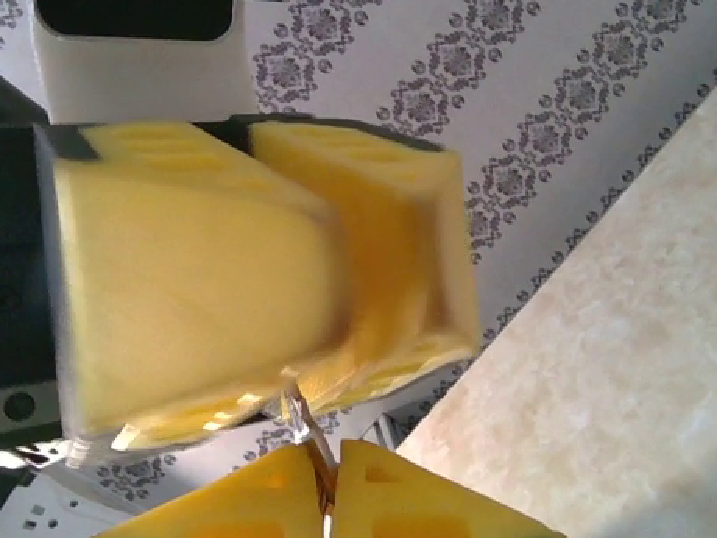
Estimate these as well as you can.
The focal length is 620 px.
Find the depth of the spot at [613, 340].
A: 345 millimeters
B: 527 millimeters
Answer: B
Find the depth of the spot at [147, 148].
A: 81 millimeters
B: 40 millimeters
C: 162 millimeters
Answer: A
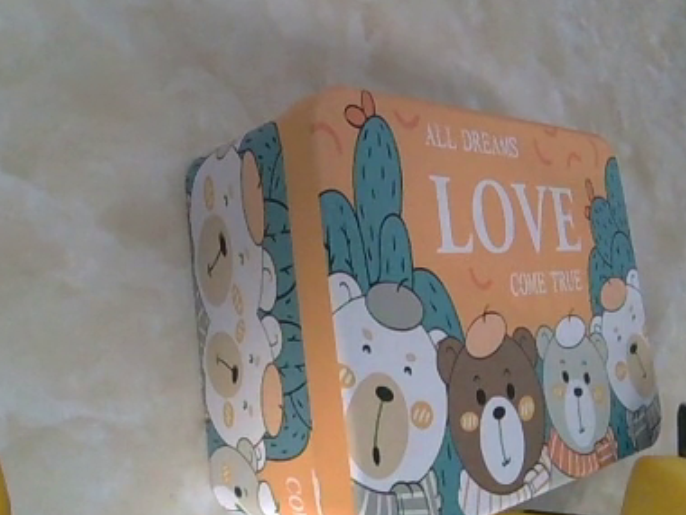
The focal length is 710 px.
Find the depth of the spot at [648, 56].
A: 532 millimeters
B: 159 millimeters
C: 291 millimeters
D: 972 millimeters
Answer: A
Find the depth of the spot at [26, 152].
A: 210 millimeters
B: 141 millimeters
Answer: A
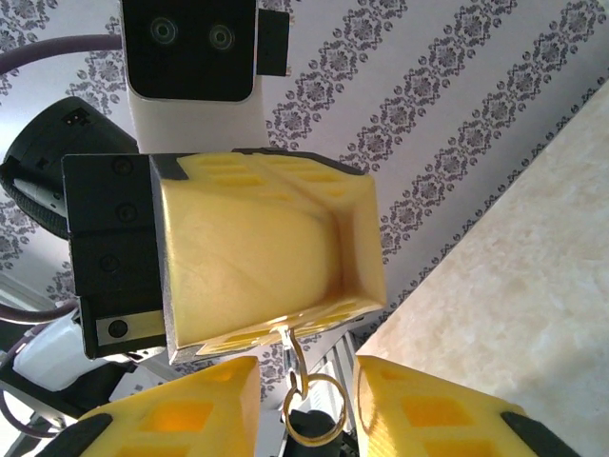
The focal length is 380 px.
Find the depth of the spot at [41, 336].
A: 146 millimeters
B: 338 millimeters
C: 223 millimeters
D: 514 millimeters
Answer: B
Find the depth of the spot at [219, 22].
A: 121 millimeters
B: 171 millimeters
Answer: A
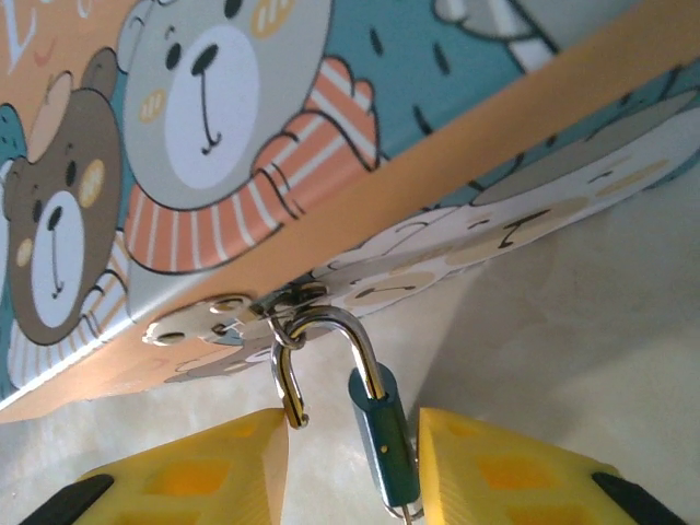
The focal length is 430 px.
Find the depth of the spot at [42, 300].
A: 161 millimeters
B: 226 millimeters
C: 115 millimeters
D: 82 millimeters
Answer: D
Find the depth of the spot at [415, 493].
A: 51 millimeters
B: 27 millimeters
C: 97 millimeters
Answer: C
